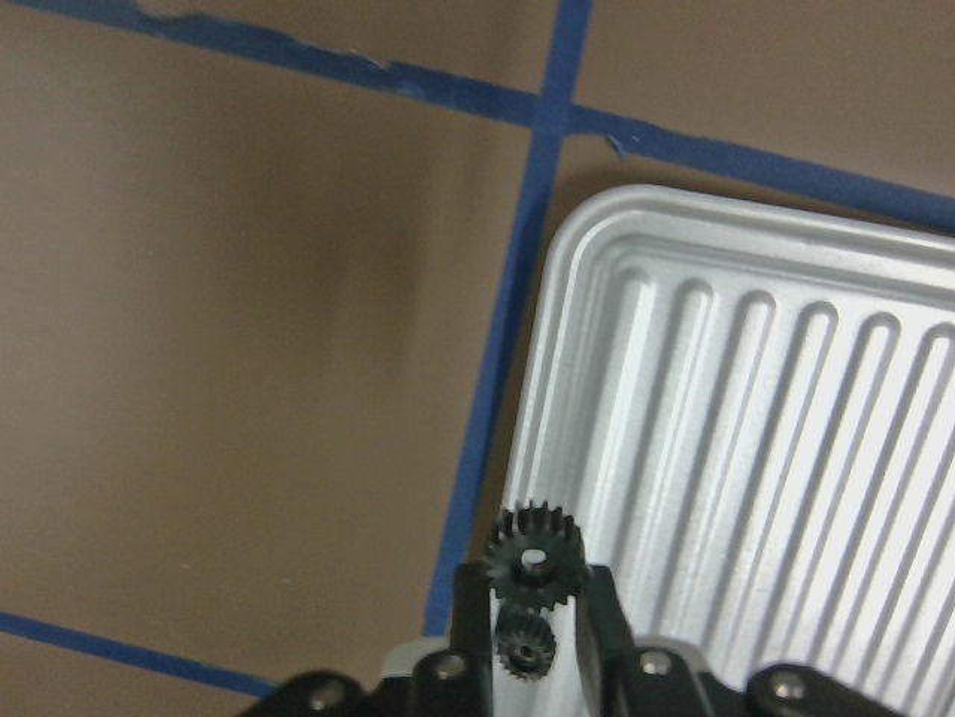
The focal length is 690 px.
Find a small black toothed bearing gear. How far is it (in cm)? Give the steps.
Location: (534, 560)
Edge pixels: (526, 506), (542, 608)
Size in the image = √((542 − 526)² + (608 − 506)²) = 103 px
True size ≈ 2.1 cm
Depth = focal length × true size ÷ size in the image = 690 × 2.1 ÷ 103 = 14.1 cm
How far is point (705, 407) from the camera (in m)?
0.25
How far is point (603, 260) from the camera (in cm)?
23.5
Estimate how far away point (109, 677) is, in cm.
30.8
